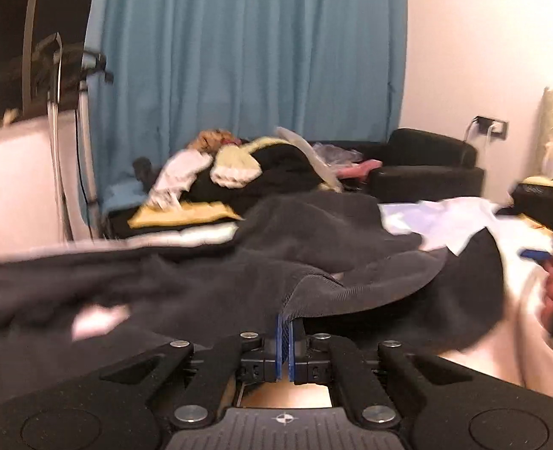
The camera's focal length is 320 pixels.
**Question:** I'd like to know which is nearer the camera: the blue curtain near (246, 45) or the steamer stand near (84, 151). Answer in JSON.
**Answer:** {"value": "steamer stand"}

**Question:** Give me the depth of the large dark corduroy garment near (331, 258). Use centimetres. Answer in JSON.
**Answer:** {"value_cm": 41.1}

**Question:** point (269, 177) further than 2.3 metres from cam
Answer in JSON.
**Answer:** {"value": false}

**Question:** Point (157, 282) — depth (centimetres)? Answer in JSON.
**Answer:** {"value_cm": 32.5}

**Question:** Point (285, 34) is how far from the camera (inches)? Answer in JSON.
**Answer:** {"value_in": 53.5}

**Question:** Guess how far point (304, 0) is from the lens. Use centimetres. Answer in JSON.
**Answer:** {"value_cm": 128.2}

